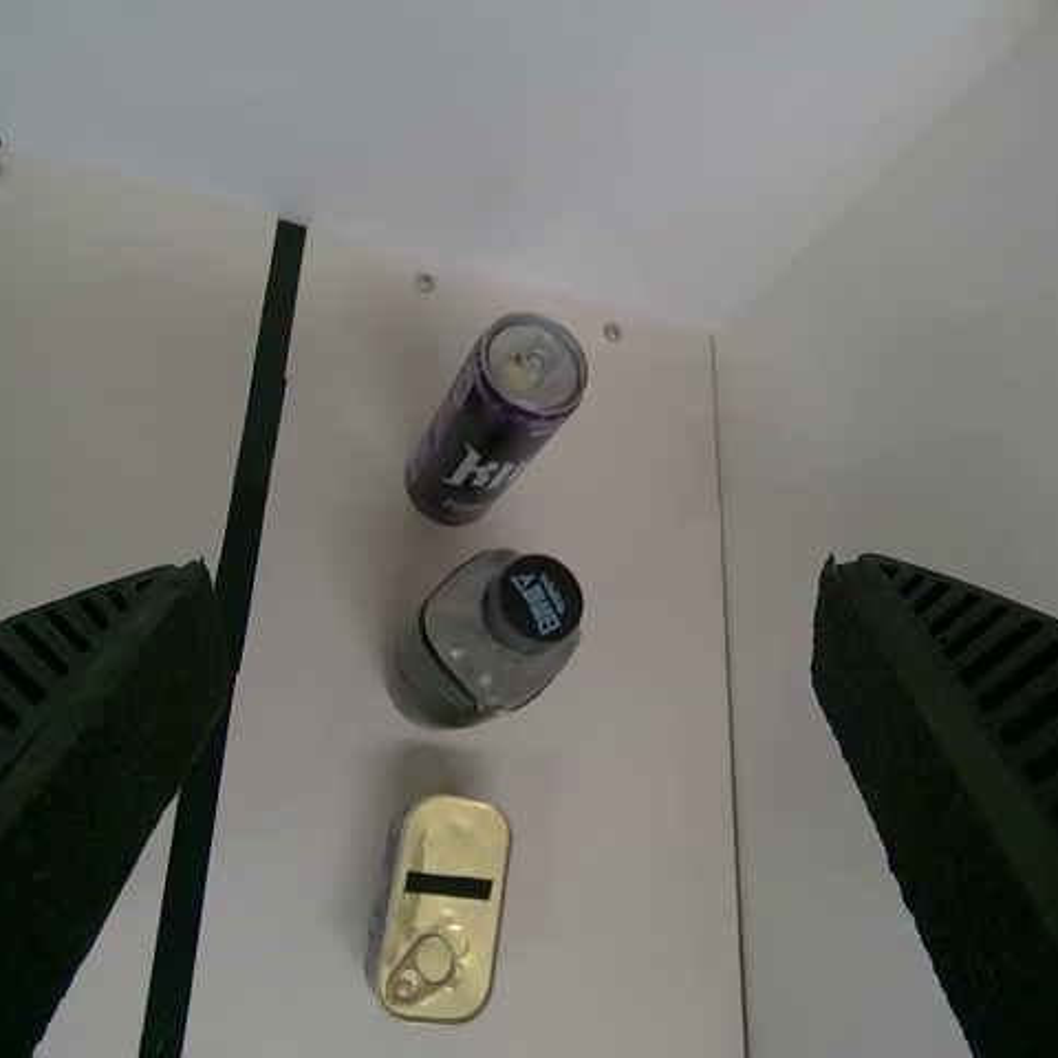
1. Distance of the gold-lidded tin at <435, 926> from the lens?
408 mm
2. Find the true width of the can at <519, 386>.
53 mm
